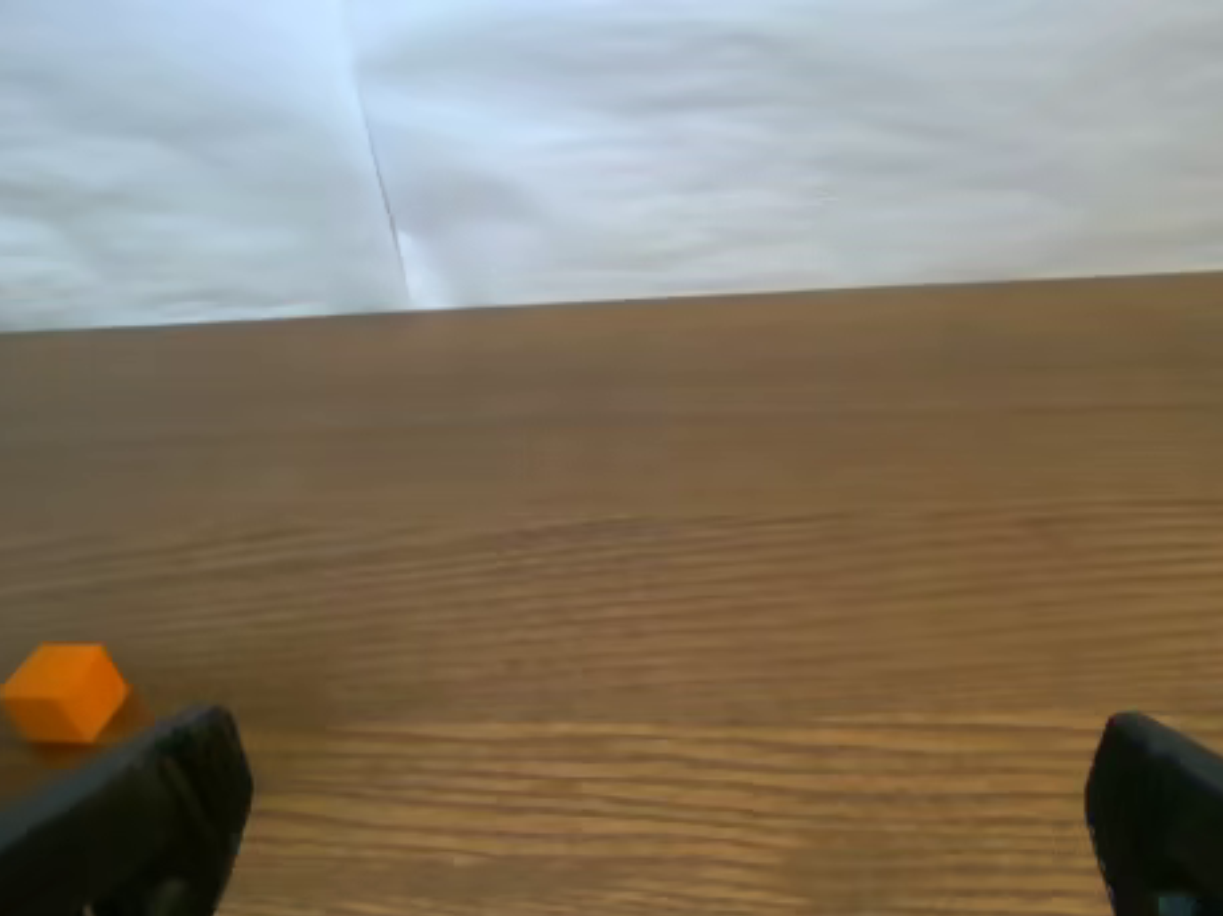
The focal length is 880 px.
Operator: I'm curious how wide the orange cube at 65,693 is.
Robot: About 4 centimeters.
